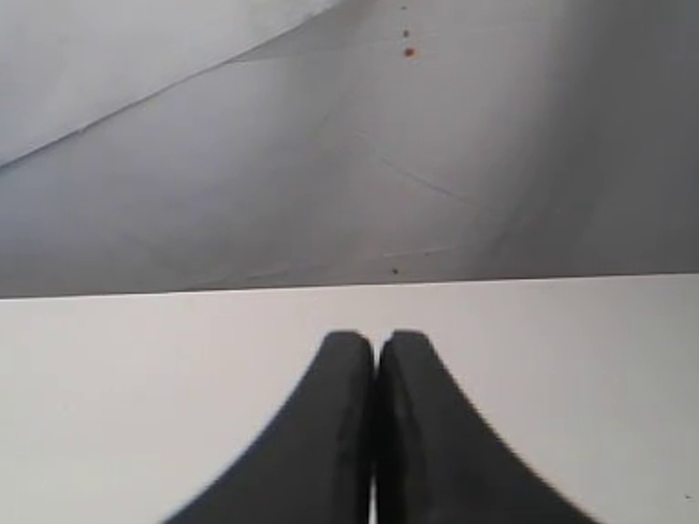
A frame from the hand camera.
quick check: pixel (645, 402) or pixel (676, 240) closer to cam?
Pixel (645, 402), I think.
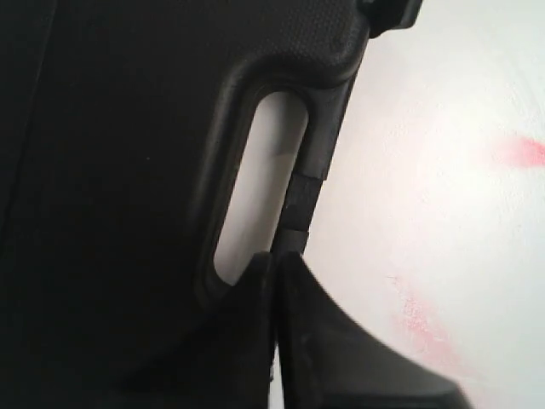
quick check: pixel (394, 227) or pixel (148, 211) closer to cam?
Pixel (148, 211), I think.
